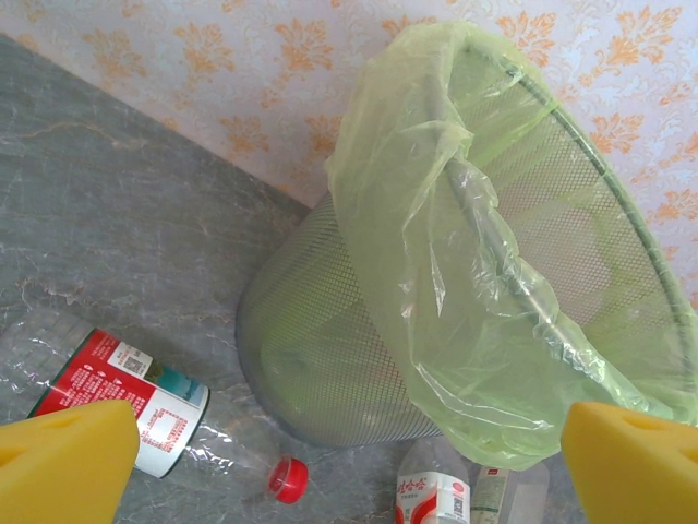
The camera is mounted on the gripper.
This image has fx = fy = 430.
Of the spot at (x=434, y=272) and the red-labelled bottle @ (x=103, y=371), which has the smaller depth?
spot at (x=434, y=272)
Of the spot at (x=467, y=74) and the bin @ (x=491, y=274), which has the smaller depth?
bin @ (x=491, y=274)
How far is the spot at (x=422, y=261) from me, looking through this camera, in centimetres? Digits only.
19.2
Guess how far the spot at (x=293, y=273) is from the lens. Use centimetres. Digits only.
33.5
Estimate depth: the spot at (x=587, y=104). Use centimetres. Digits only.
40.0
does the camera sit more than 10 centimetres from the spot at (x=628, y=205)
Yes
